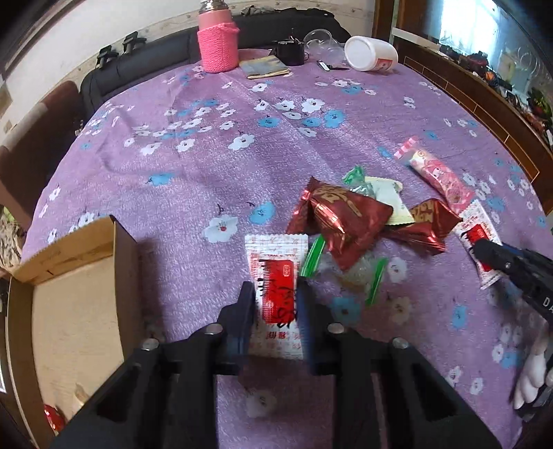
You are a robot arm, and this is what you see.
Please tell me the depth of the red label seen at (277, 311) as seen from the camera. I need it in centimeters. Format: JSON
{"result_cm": 10.8}

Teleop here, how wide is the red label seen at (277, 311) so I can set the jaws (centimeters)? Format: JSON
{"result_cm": 1.7}

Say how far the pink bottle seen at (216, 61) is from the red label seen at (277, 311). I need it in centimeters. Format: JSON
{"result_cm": 45.1}

